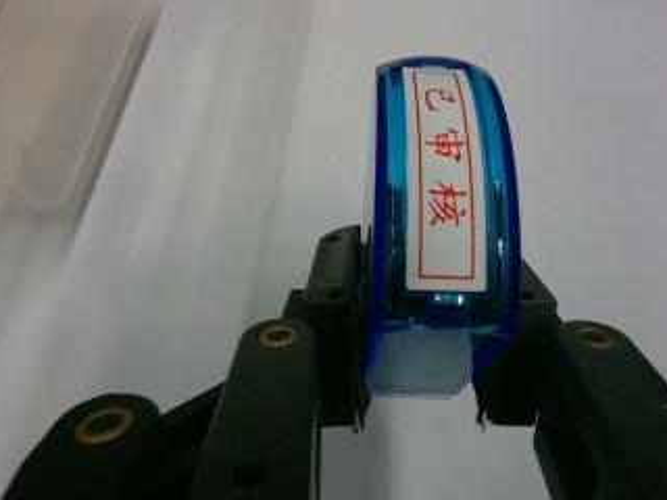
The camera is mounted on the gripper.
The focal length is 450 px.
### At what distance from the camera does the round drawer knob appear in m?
This photo doesn't show any round drawer knob.

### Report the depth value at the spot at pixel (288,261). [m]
around 0.162 m

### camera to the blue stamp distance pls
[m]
around 0.056 m

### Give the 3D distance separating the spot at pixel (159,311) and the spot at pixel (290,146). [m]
around 0.079 m

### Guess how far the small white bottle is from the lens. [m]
This image doesn't seem to have a small white bottle in it.

